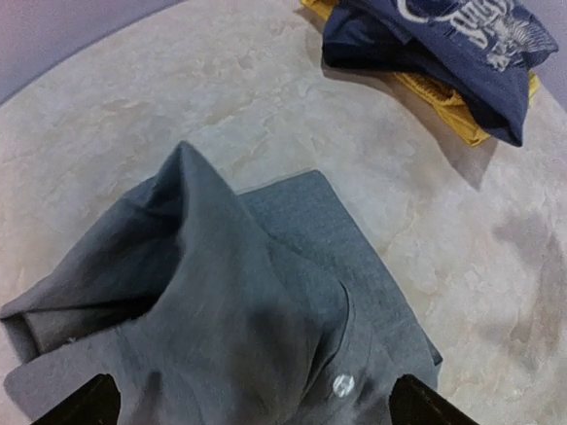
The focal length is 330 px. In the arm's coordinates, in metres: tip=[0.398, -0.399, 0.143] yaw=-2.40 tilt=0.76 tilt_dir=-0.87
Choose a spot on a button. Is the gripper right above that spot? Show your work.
Button: at (343, 384)
Where the gripper would land: (248, 365)
Offset right in the image ≈ 0.046 m
Offset up in the image ≈ -0.006 m
Image right, in the arm's axes = (cos(yaw), sin(yaw)) = (cos(-2.40), sin(-2.40)) = (-0.737, -0.675)
Image up, in the arm's axes = (-sin(yaw), cos(yaw)) = (0.675, -0.737)
Move = offset right × image right + offset up × image up = 0.046 × (-0.737, -0.675) + (-0.006) × (0.675, -0.737) = (-0.038, -0.027) m
Goal = tip + move = (0.398, -0.399) + (-0.038, -0.027) = (0.360, -0.426) m
Distance to move = √((-0.038)² + (-0.027)²) = 0.047 m
Lined up (within 0.02 m)? 0.047 ≥ 0.02, so no
